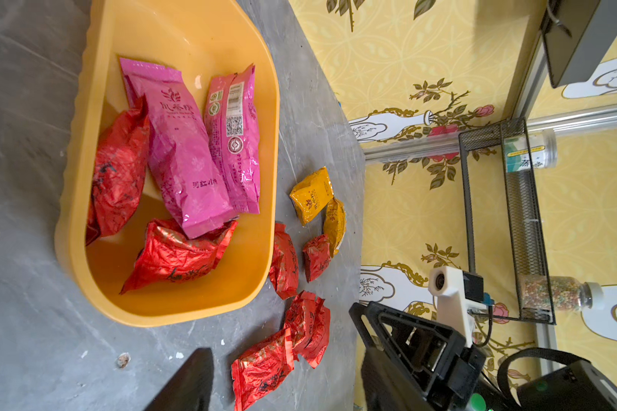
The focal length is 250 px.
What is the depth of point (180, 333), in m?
0.237
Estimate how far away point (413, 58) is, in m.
0.556
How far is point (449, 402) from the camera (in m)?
0.217
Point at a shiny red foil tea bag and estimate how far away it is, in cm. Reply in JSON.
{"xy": [174, 258], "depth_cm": 19.0}
